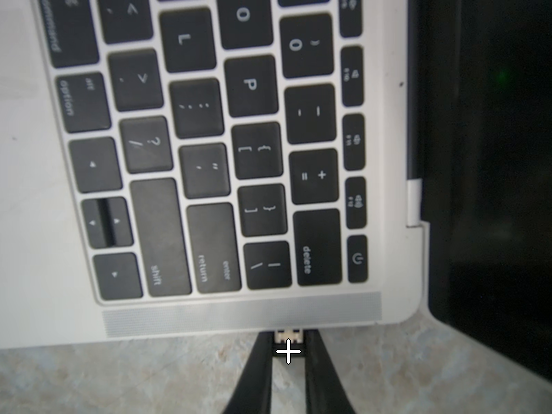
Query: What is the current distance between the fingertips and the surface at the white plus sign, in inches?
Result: About 0.2 inches.
